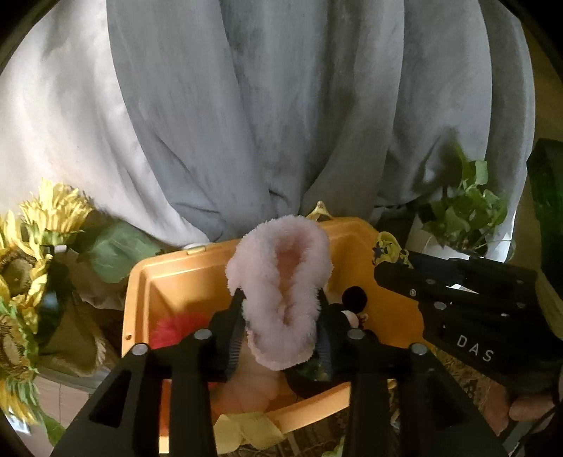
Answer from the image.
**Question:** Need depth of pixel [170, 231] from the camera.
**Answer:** 29 cm

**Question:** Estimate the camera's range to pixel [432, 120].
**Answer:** 22 cm

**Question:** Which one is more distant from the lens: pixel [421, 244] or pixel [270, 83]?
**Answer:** Pixel [421, 244]

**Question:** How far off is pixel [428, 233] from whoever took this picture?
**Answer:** 24 cm

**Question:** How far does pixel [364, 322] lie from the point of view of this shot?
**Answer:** 25 cm

